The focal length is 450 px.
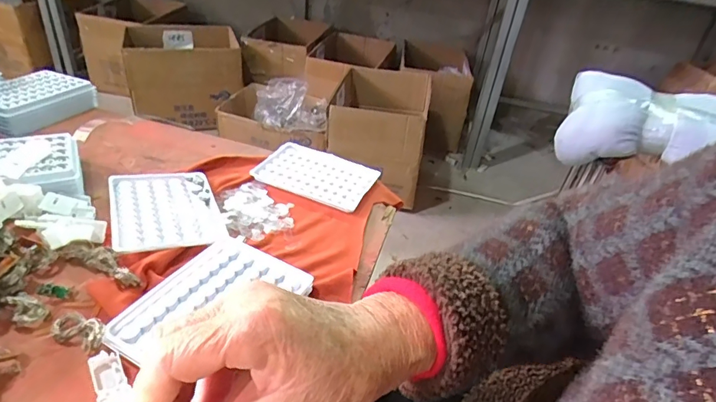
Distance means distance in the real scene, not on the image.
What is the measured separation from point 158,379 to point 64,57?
1.997 metres

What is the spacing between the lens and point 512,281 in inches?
11.34

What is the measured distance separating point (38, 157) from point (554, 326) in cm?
48.2

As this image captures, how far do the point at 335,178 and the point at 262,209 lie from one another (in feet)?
0.333

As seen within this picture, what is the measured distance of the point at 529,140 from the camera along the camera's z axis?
7.015ft

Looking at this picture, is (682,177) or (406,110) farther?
(406,110)

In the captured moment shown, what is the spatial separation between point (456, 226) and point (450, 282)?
3.961ft

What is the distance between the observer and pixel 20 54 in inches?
69.70

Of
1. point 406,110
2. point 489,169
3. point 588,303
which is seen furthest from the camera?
point 489,169

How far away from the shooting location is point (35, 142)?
0.466 metres

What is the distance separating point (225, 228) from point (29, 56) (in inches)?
73.39

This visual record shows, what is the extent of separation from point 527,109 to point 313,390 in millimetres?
2147

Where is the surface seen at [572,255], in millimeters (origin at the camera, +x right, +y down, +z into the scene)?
(142, 36, 299)

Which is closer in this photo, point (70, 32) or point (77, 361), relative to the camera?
point (77, 361)

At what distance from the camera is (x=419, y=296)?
0.265m

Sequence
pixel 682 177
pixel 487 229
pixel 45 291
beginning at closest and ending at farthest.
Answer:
pixel 682 177 → pixel 45 291 → pixel 487 229

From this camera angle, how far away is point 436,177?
1.645 m

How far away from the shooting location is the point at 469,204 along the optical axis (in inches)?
60.99

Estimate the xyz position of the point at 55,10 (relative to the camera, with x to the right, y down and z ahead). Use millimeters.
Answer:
(-1112, -700, 1666)

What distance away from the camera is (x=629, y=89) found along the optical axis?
1.117 meters

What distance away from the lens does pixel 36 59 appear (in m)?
1.773

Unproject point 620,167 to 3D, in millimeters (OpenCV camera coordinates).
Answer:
(644, -82, 1113)

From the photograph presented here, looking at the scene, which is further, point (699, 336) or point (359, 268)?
point (359, 268)
